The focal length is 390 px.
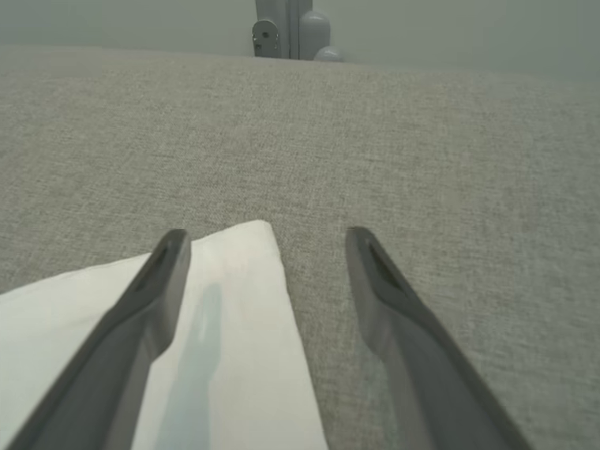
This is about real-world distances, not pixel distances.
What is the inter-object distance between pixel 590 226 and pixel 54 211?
193mm

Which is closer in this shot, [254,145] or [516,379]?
[516,379]

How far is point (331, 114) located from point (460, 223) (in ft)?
0.239

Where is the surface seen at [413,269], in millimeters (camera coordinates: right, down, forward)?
(35, 14, 128)

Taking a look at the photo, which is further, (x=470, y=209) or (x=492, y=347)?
(x=470, y=209)

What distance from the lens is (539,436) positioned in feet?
0.334

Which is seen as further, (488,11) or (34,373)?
(488,11)

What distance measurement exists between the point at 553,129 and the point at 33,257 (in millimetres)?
212

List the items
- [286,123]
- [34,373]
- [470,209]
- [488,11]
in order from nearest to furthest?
[34,373], [470,209], [286,123], [488,11]

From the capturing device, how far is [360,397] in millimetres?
106

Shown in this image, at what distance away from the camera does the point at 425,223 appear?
5.43 inches

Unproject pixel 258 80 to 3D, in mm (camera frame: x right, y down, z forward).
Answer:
(-21, -74, 195)

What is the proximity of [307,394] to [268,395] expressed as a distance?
1.1cm

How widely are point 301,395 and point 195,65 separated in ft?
0.580

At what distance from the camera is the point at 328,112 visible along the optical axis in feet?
0.580

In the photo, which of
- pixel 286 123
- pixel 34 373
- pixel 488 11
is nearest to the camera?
pixel 34 373

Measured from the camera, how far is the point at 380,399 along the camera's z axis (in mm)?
106

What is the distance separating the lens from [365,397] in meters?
0.106

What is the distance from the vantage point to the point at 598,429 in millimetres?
104

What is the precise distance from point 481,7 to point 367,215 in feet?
1.241

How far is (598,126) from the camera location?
17.1 centimetres

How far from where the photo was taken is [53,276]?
0.127 meters

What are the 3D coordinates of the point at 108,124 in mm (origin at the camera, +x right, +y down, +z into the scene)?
(-91, -48, 174)
